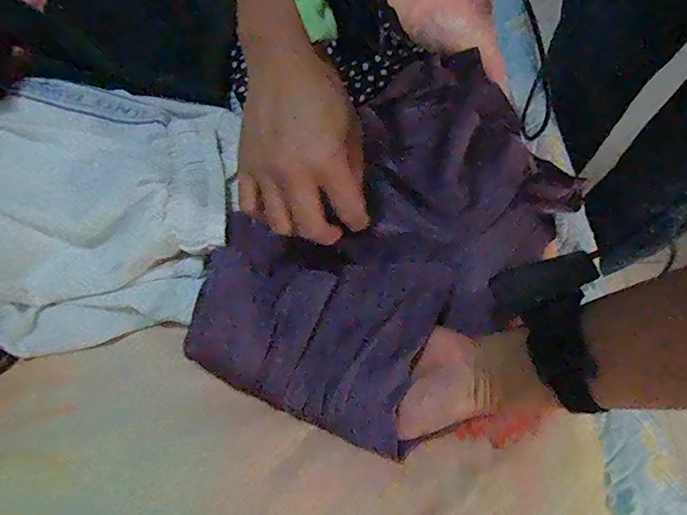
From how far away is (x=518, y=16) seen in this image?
629 mm

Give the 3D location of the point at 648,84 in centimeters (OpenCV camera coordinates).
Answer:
(39.8, -22.6, 54.8)

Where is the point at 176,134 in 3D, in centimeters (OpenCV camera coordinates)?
(-15.9, -11.8, 44.9)

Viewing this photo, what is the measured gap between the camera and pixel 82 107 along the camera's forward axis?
45.1 cm

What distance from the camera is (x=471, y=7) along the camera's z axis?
578mm

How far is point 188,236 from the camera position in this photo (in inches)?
14.72

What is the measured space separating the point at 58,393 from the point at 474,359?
1.033ft

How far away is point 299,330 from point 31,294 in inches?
8.47

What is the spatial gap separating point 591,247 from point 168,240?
1.535ft

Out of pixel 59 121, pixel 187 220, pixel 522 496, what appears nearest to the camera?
pixel 522 496

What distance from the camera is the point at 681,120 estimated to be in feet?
1.656

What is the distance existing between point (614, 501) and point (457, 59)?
476 millimetres

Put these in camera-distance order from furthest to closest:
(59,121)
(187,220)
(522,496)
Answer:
(59,121), (187,220), (522,496)

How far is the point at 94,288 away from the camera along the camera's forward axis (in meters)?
0.379

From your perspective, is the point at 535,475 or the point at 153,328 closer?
the point at 535,475

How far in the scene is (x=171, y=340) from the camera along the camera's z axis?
375mm

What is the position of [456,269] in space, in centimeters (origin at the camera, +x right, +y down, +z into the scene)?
(9.5, 1.0, 36.6)

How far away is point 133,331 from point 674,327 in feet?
1.273

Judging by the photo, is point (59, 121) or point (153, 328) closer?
point (153, 328)

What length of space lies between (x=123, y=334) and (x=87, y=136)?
7.22 inches

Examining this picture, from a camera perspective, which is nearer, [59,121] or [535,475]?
[535,475]

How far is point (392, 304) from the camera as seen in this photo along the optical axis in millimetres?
361

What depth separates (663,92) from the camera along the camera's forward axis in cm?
54.0
